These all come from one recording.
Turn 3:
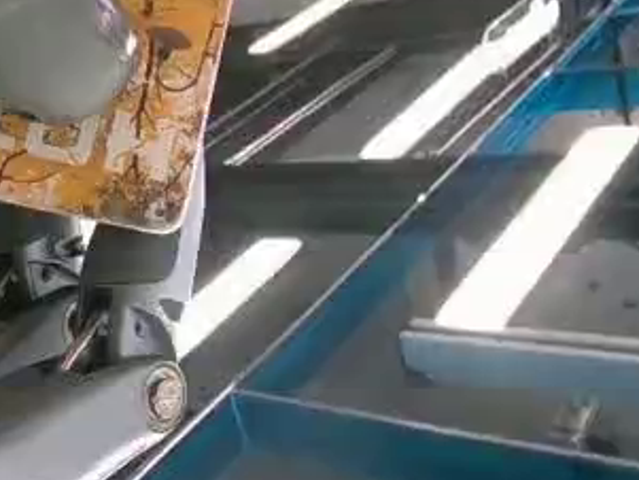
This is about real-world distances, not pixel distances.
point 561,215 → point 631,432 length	89 cm
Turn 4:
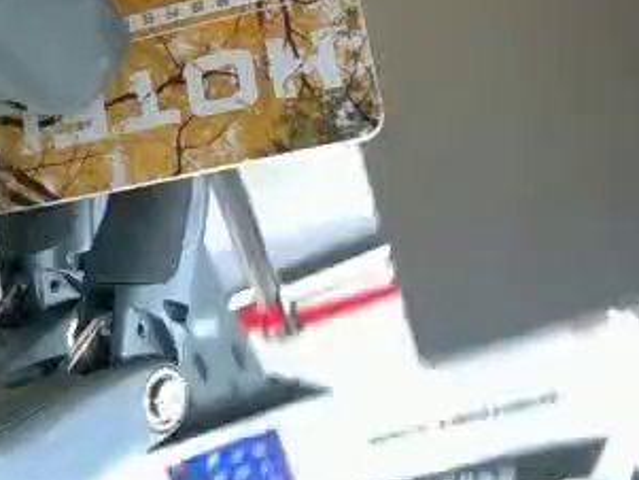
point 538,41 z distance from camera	33 cm
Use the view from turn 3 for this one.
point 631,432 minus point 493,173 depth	-128 cm
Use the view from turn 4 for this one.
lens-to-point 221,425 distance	151 cm
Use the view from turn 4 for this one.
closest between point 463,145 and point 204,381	Point 463,145
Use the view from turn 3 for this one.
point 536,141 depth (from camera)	423 cm
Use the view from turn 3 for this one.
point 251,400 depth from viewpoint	266 cm
